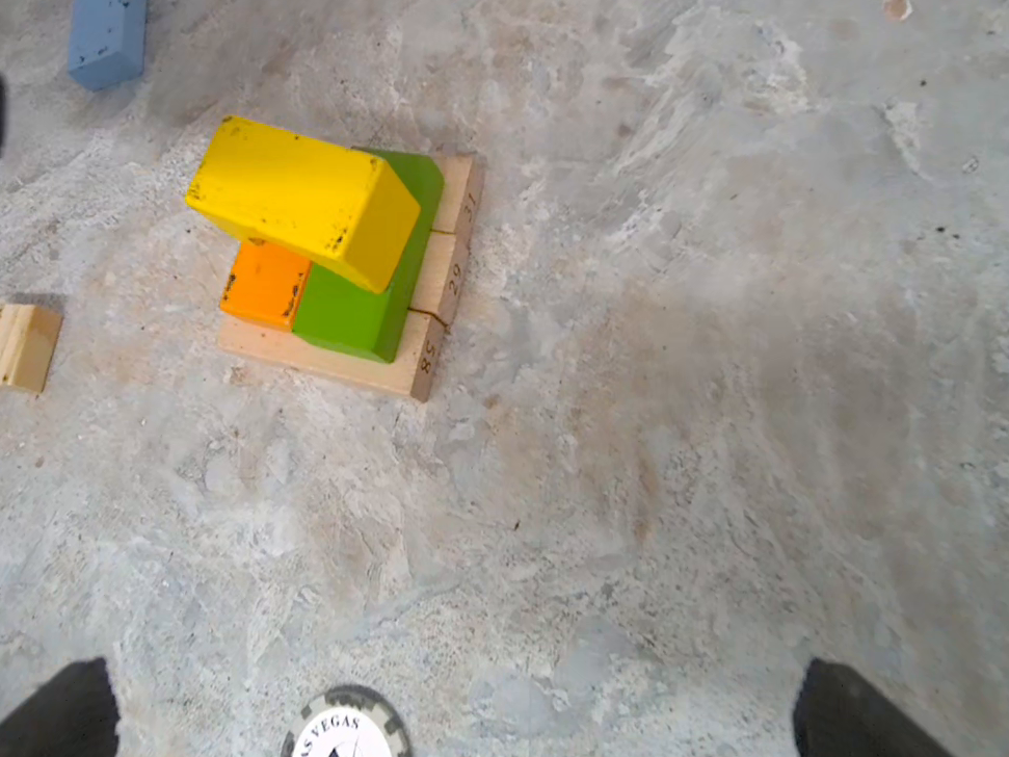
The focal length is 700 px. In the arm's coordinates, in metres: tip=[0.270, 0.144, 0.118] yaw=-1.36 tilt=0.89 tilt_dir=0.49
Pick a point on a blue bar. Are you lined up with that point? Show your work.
Blue bar: at (108, 14)
Going straight down, the gripper lands at: (568, 655)
Error right in the image ≈ -0.183 m
Error up in the image ≈ 0.239 m
Image right, in the arm's axes = (cos(yaw), sin(yaw)) = (cos(-1.36), sin(-1.36)) = (0.209, -0.978)
Image up, in the arm's axes = (-sin(yaw), cos(yaw)) = (0.978, 0.209)
Move = error right · image right + error up · image up = -0.183 · (0.209, -0.978) + 0.239 · (0.978, 0.209) = (0.195, 0.229) m
Goal = tip + move = (0.270, 0.144) + (0.195, 0.229) = (0.465, 0.373) m
Distance to move = √(0.195² + 0.229²) = 0.301 m
Lined up (within 0.02 m)? 0.301 ≥ 0.02, so no
